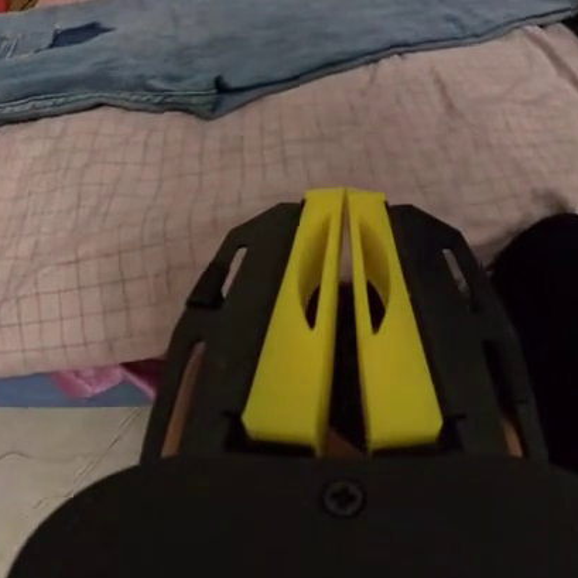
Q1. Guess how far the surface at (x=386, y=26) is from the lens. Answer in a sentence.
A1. From the viewpoint of this photo, the surface at (x=386, y=26) is 481 millimetres away.

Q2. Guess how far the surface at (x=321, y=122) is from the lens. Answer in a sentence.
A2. From the viewpoint of this photo, the surface at (x=321, y=122) is 383 millimetres away.

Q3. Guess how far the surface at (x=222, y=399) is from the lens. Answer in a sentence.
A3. From the viewpoint of this photo, the surface at (x=222, y=399) is 74 millimetres away.

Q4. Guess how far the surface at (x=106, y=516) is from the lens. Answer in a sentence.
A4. From the viewpoint of this photo, the surface at (x=106, y=516) is 55 millimetres away.

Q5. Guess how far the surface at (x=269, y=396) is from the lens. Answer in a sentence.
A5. From the viewpoint of this photo, the surface at (x=269, y=396) is 75 millimetres away.

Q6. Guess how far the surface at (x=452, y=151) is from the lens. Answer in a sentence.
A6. From the viewpoint of this photo, the surface at (x=452, y=151) is 361 millimetres away.

